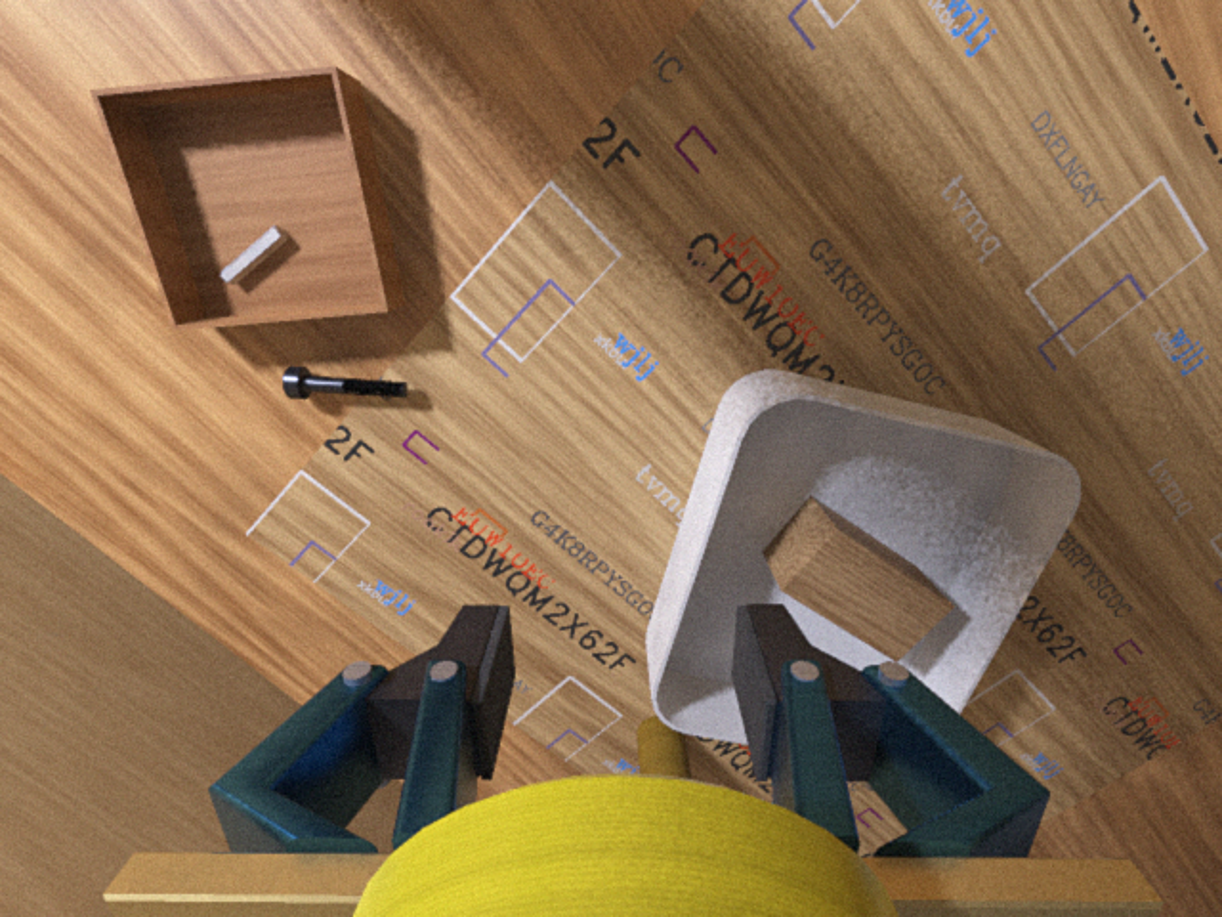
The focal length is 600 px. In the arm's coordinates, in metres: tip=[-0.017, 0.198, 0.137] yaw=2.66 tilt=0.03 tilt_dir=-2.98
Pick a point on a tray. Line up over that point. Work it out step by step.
Tray: at (881, 488)
Spot straight below the gripper: (612, 410)
Gap right in the picture ~ 0.137 m
Gap up in the picture ~ -0.044 m
Picture right, in the arm's axes = (cos(yaw), sin(yaw)) = (cos(2.66), sin(2.66)) = (-0.886, 0.463)
Picture up, in the arm's axes = (-sin(yaw), cos(yaw)) = (-0.463, -0.886)
Move = gap right * picture right + gap up * picture up = 0.137 * (-0.886, 0.463) + (-0.044) * (-0.463, -0.886) = (-0.101, 0.102) m
Target = tip + move = (-0.017, 0.198) + (-0.101, 0.102) = (-0.118, 0.300) m
Length of the move = sqrt((-0.101)**2 + 0.102**2) = 0.144 m
Already lined up (within 0.02 m)? 0.144 >= 0.02, so no
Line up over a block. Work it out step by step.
Block: at (854, 579)
Spot straight below the gripper: (612, 410)
Gap right in the picture ~ 0.113 m
Gap up in the picture ~ -0.074 m
Picture right, in the arm's axes = (cos(yaw), sin(yaw)) = (cos(2.66), sin(2.66)) = (-0.886, 0.463)
Picture up, in the arm's axes = (-sin(yaw), cos(yaw)) = (-0.463, -0.886)
Move = gap right * picture right + gap up * picture up = 0.113 * (-0.886, 0.463) + (-0.074) * (-0.463, -0.886) = (-0.066, 0.118) m
Target = tip + move = (-0.017, 0.198) + (-0.066, 0.118) = (-0.083, 0.316) m
Length of the move = sqrt((-0.066)**2 + 0.118**2) = 0.135 m
Already lined up (within 0.02 m)? 0.135 >= 0.02, so no
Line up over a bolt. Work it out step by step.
Bolt: at (335, 384)
Spot straight below the gripper: (612, 410)
Gap right in the picture ~ -0.128 m
Gap up in the picture ~ 0.018 m
Picture right, in the arm's axes = (cos(yaw), sin(yaw)) = (cos(2.66), sin(2.66)) = (-0.886, 0.463)
Picture up, in the arm's axes = (-sin(yaw), cos(yaw)) = (-0.463, -0.886)
Move = gap right * picture right + gap up * picture up = -0.128 * (-0.886, 0.463) + 0.018 * (-0.463, -0.886) = (0.105, -0.075) m
Target = tip + move = (-0.017, 0.198) + (0.105, -0.075) = (0.088, 0.123) m
Length of the move = sqrt(0.105**2 + (-0.075)**2) = 0.129 m
Already lined up (within 0.02 m)? 0.129 >= 0.02, so no
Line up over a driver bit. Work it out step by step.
Driver bit: at (254, 255)
Spot straight below the gripper: (612, 410)
Gap right in the picture ~ -0.152 m
Gap up in the picture ~ 0.075 m
Picture right, in the arm's axes = (cos(yaw), sin(yaw)) = (cos(2.66), sin(2.66)) = (-0.886, 0.463)
Picture up, in the arm's axes = (-sin(yaw), cos(yaw)) = (-0.463, -0.886)
Move = gap right * picture right + gap up * picture up = -0.152 * (-0.886, 0.463) + 0.075 * (-0.463, -0.886) = (0.100, -0.137) m
Target = tip + move = (-0.017, 0.198) + (0.100, -0.137) = (0.083, 0.061) m
Length of the move = sqrt(0.100**2 + (-0.137)**2) = 0.170 m
Already lined up (within 0.02 m)? 0.170 >= 0.02, so no
